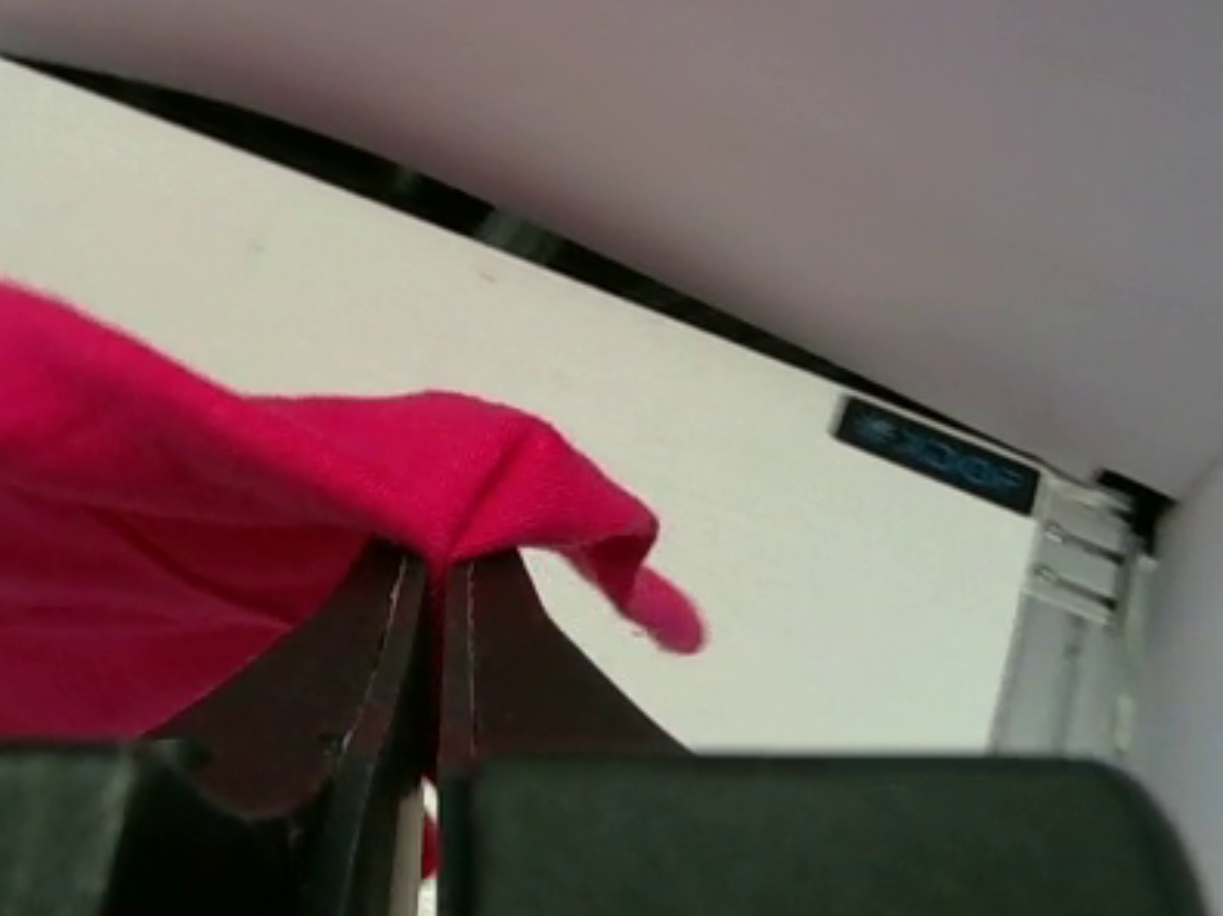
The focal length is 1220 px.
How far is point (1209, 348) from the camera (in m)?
0.560
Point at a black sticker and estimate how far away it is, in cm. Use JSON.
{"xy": [998, 478], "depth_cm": 63.8}
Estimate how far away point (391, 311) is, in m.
0.678
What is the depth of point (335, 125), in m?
0.764
